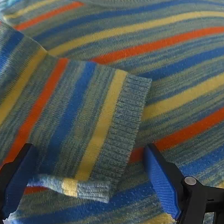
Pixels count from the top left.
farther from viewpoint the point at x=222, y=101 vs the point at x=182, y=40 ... point at x=182, y=40
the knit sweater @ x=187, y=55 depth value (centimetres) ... 13.3
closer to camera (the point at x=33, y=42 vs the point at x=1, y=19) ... point at x=33, y=42
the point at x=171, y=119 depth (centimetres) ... 11.5
